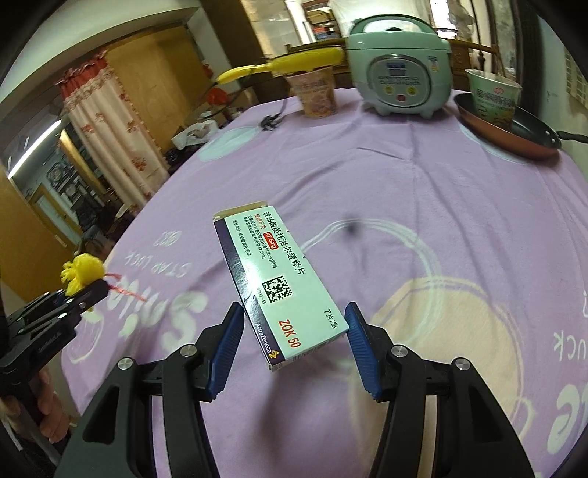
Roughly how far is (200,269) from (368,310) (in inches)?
7.39

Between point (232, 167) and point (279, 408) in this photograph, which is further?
point (232, 167)

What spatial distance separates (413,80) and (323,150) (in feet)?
0.688

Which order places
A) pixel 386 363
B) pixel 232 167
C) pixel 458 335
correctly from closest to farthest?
pixel 386 363, pixel 458 335, pixel 232 167

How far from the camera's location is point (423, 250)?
0.178m

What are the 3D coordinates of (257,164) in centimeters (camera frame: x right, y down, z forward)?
(-6.5, -14.8, 36.7)

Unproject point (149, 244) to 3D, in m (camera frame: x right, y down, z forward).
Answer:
(-0.247, -0.010, 0.326)

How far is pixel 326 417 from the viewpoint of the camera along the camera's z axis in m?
0.123

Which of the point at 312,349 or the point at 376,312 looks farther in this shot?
the point at 376,312

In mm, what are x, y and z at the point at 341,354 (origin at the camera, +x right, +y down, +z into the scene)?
(33, 75, 149)

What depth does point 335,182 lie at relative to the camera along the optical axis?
0.268m

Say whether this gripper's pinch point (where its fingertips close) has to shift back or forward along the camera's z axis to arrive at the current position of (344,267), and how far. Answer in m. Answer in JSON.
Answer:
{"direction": "forward", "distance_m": 0.064}

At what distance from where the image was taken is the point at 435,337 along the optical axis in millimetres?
133

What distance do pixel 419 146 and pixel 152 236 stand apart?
1.497 ft

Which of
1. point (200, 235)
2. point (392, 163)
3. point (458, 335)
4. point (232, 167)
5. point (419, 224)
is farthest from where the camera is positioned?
point (232, 167)

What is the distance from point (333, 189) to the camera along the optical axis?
26.1 cm

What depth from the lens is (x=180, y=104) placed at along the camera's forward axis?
5.311 feet

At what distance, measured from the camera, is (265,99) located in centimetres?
192.2

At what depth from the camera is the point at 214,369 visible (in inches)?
2.63

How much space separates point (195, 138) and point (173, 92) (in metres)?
0.616

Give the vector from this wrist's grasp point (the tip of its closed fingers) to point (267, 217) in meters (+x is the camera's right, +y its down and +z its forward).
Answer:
(-0.019, -0.058, 0.018)

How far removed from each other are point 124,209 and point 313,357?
3355 millimetres

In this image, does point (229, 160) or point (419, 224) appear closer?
point (419, 224)

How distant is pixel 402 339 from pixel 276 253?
0.109 m

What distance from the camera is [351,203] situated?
9.35 inches

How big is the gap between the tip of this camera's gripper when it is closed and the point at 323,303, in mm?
22

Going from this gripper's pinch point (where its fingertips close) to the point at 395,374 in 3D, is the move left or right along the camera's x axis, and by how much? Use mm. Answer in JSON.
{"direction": "right", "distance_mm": 34}
